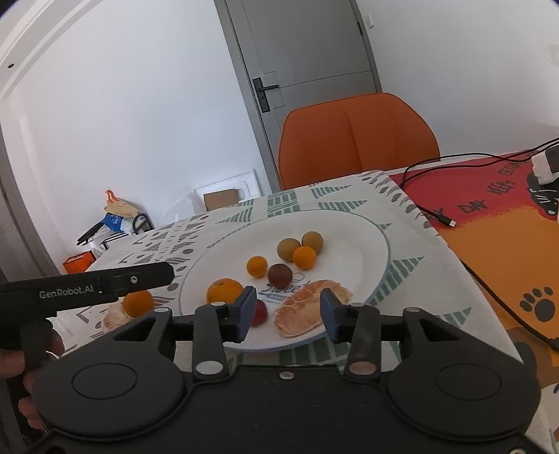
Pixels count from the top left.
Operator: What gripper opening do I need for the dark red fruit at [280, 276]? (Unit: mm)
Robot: 24mm
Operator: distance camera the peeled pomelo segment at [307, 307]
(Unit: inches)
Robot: 8.0in
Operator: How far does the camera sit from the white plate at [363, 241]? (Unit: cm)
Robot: 24.9cm
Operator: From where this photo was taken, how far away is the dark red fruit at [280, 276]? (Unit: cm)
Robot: 25.0cm
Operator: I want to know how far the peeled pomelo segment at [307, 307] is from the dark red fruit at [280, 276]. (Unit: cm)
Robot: 5.5cm
